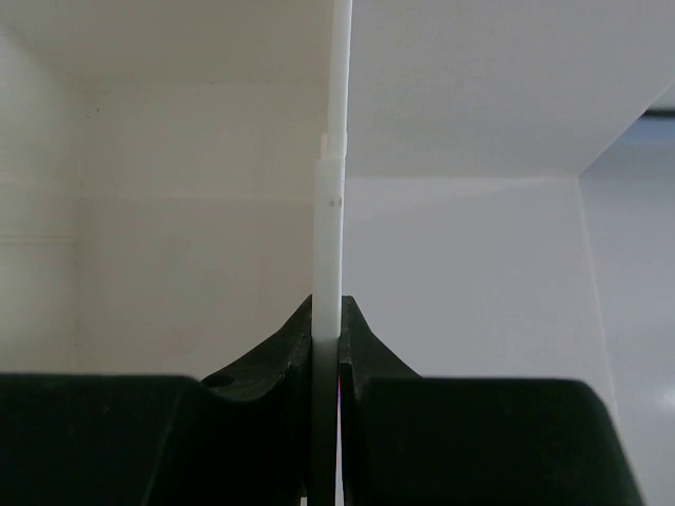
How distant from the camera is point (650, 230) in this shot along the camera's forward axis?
0.64m

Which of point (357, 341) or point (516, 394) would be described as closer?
point (516, 394)

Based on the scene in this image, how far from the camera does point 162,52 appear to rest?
18.3 centimetres

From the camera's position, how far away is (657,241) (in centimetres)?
63.1

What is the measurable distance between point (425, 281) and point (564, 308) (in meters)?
0.21

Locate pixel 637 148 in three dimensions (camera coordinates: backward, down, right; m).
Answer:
(-0.672, -0.168, 0.478)

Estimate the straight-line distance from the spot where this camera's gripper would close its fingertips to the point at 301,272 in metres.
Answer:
0.04

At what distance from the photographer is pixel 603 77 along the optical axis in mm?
451

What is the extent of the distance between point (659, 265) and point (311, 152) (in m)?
0.66

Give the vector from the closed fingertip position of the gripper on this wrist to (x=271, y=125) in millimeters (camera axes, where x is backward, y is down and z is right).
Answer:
(-45, -77, -29)

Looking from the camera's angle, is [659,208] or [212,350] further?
[659,208]

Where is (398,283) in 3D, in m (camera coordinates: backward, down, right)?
(-0.648, 0.052, 0.080)

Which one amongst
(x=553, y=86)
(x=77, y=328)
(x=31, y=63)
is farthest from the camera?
(x=553, y=86)

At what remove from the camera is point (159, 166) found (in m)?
0.20

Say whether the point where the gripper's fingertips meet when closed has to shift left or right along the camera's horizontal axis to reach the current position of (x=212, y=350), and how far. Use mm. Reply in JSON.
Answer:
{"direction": "left", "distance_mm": 57}

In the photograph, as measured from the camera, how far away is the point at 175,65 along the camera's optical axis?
189 mm

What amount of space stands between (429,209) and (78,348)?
563mm

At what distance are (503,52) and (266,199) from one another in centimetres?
35.6

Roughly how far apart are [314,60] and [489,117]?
0.41 m

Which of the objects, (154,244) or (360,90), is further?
(360,90)

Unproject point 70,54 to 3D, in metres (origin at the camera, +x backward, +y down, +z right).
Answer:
(-0.177, -0.085, -0.120)

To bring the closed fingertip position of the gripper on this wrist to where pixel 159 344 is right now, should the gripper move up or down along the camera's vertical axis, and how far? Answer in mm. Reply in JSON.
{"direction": "down", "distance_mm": 26}

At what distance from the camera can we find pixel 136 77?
0.20 metres

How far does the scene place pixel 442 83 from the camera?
479 mm

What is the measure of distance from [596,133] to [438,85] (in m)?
0.24

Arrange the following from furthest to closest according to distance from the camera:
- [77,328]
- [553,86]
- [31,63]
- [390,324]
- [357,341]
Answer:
[390,324] → [553,86] → [77,328] → [31,63] → [357,341]

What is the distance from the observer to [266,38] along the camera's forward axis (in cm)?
17.3
